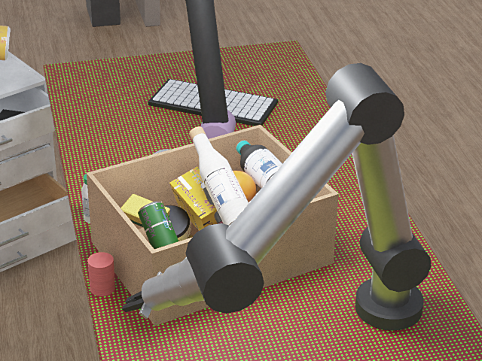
Depth to the spot at pixel 384,344, please.
Answer:
6.5 ft
Depth to the bottle near 218,178, please.
Answer:
6.8 ft
Depth to the cylinder near 102,274, please.
Answer:
6.8 ft
Depth to the keyboard near 236,102, please.
Answer:
8.9 ft
Depth to the spot at pixel 446,101, please.
Answer:
13.5 ft
Depth to the spot at pixel 160,336, please.
Answer:
6.6 ft
